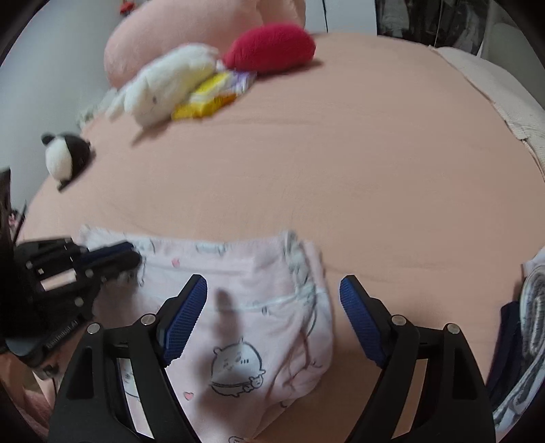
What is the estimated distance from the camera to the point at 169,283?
149mm

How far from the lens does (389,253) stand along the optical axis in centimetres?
13.3

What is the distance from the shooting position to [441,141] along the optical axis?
17.7 cm

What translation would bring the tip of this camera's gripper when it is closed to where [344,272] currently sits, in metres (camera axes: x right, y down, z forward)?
(0.049, -0.005, 0.005)

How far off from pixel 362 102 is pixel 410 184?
0.158 meters

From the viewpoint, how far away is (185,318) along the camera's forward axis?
0.084 meters

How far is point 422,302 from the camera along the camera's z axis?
0.109m

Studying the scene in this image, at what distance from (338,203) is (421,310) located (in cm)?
10.5

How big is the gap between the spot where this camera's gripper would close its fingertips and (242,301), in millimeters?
23

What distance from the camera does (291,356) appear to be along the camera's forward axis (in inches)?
4.11

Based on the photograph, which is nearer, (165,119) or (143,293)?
(143,293)

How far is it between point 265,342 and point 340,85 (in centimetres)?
36.4

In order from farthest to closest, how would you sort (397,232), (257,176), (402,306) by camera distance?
(257,176) > (397,232) > (402,306)

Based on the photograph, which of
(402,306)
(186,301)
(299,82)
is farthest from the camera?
(299,82)

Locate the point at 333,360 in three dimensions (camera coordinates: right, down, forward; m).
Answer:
(0.038, 0.082, 0.106)

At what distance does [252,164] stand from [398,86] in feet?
1.010

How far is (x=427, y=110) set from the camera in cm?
21.4

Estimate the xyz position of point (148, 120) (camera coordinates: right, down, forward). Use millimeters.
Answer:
(-231, -201, 315)

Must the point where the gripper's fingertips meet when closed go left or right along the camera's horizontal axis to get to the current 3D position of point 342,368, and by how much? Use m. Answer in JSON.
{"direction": "right", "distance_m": 0.042}

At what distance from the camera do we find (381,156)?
18.0 centimetres

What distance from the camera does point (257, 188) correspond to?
0.188m

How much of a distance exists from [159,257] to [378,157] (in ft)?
0.736

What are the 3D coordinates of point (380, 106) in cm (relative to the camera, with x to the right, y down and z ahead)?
(15.3, -16.4, 22.9)

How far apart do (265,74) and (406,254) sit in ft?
1.372

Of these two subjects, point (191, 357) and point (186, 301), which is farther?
point (191, 357)

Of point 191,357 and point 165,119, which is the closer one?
point 191,357

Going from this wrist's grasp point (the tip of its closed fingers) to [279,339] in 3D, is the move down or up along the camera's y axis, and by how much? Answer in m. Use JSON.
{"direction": "down", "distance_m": 0.029}
